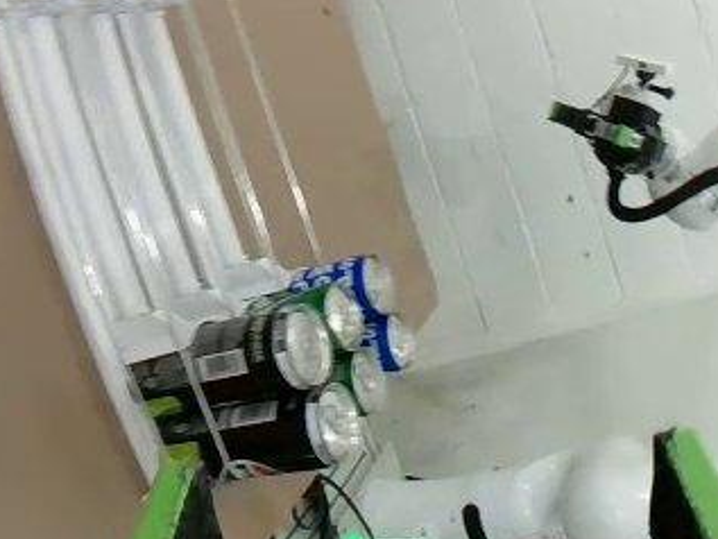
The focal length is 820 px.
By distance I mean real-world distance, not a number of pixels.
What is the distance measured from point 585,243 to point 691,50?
1.846 feet

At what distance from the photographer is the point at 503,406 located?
88.18 inches

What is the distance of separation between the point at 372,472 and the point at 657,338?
115.5 centimetres

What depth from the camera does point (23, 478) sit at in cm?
46.6

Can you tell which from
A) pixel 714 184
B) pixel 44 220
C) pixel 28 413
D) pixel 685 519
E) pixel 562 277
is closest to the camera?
pixel 685 519

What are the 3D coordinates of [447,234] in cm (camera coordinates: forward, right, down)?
(218.5, 23.4, -9.3)

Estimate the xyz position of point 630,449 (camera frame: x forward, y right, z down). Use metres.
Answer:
(1.011, 0.347, 0.238)

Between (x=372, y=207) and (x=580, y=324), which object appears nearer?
(x=372, y=207)

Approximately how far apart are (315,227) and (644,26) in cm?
132.9

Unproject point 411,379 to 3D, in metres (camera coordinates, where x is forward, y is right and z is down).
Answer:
(2.316, 0.143, 0.312)

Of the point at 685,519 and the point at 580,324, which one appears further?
the point at 580,324

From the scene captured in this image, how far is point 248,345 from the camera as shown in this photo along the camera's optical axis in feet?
1.670

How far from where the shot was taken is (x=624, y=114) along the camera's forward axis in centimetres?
97.0

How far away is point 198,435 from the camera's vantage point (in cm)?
54.6

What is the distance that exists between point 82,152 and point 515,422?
6.107 ft

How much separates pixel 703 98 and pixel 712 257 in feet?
1.337

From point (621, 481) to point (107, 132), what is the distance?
0.710 metres

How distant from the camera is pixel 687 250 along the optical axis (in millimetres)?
1975

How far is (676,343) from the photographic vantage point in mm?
2026

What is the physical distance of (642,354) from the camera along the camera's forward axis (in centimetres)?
206.7

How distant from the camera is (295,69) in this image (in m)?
0.934

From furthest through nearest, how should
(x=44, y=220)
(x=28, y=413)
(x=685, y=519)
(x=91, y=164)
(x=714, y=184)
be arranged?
(x=714, y=184), (x=91, y=164), (x=44, y=220), (x=28, y=413), (x=685, y=519)

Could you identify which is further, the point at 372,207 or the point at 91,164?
the point at 372,207
